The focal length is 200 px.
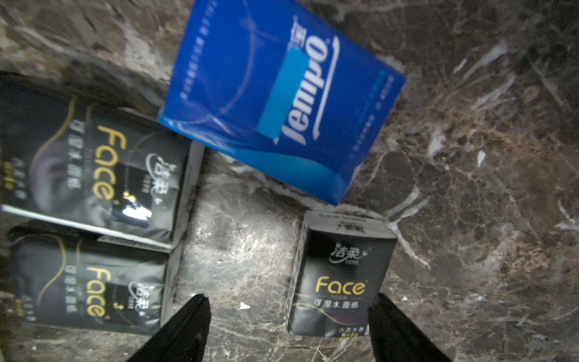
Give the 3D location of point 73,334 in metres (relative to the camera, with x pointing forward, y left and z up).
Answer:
(0.125, 0.131, -0.086)

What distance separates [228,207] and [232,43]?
0.237ft

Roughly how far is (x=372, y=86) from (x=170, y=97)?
0.227 feet

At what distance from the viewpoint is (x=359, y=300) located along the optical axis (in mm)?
111

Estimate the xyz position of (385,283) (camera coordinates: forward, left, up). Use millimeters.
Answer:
(138, -68, -63)

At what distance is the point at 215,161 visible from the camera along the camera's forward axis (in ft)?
0.338

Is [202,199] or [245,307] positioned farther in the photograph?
[245,307]

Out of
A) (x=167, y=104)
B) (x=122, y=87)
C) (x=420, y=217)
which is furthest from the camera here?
(x=420, y=217)

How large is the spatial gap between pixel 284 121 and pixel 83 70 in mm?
89

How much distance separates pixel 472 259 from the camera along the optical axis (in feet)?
0.458

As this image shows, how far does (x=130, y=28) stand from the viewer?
0.273 feet

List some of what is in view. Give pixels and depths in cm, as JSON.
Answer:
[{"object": "blue pack", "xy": [282, 93], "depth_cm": 6.9}]

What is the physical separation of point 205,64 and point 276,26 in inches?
0.98

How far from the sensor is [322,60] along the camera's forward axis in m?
0.068

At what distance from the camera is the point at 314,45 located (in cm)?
6.7

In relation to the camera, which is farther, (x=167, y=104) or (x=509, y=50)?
(x=509, y=50)

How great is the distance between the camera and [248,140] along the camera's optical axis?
73mm

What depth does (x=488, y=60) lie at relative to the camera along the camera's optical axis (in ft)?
0.331
